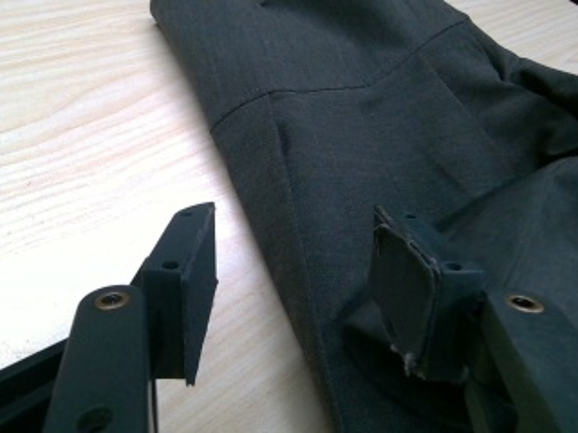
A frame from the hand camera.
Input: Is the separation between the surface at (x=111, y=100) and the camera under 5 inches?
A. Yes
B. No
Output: B
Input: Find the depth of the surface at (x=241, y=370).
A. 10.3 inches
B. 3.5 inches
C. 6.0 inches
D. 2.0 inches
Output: C
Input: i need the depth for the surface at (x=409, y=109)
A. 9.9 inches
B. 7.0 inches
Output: A
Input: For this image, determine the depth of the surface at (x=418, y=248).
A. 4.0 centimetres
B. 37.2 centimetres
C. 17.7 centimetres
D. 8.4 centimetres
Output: D
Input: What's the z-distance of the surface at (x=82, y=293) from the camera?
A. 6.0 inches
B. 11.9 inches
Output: A
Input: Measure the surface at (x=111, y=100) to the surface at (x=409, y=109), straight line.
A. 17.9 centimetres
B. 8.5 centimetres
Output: A
